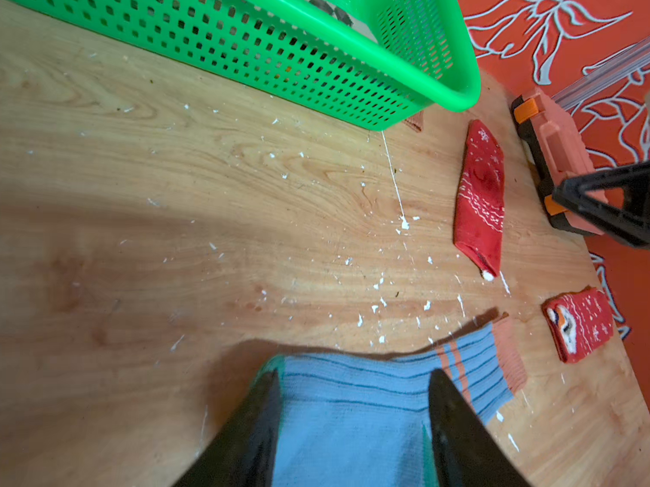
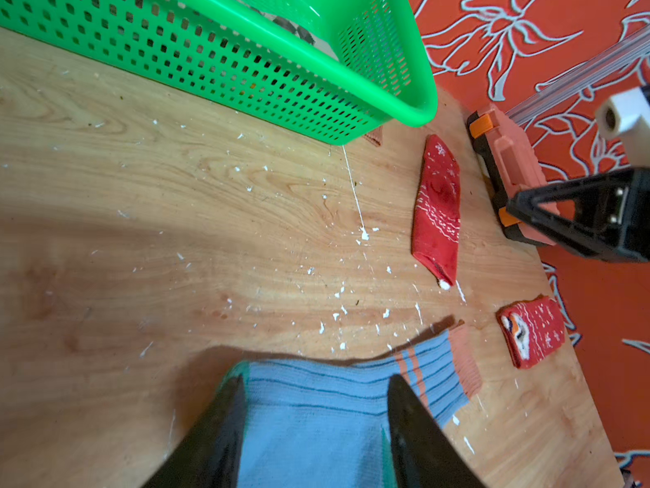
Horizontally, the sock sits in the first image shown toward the right.
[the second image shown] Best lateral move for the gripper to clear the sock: left.
